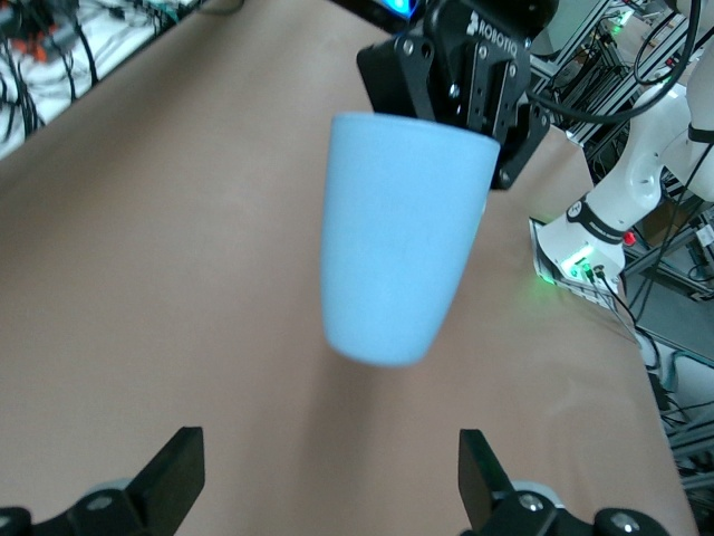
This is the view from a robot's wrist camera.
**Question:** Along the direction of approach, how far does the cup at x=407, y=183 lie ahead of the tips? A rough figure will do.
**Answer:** I'd say 1 inch.

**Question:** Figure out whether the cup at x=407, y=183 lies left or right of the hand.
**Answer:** Going by the photo, right.

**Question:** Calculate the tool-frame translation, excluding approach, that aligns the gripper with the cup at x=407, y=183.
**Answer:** It's 3.0 cm right and 9.8 cm up.

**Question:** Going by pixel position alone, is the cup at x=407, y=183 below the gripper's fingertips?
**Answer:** No.

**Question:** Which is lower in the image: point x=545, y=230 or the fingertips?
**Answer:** The fingertips are lower in the image.

